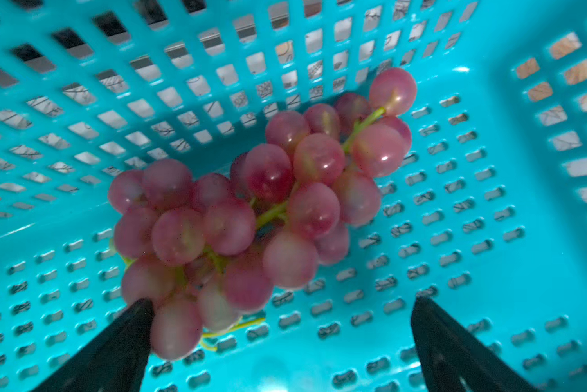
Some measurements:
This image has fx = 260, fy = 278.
### I need to point straight at the teal basket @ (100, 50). How much left/right, how much up/down?
Options: right: 0.052 m / up: 0.081 m | left: 0.052 m / down: 0.081 m | right: 0.052 m / down: 0.081 m | left: 0.052 m / up: 0.081 m
left: 0.052 m / up: 0.081 m

### Tell me the along-axis distance from the gripper's tips to the teal basket. Answer in metres.
0.018 m

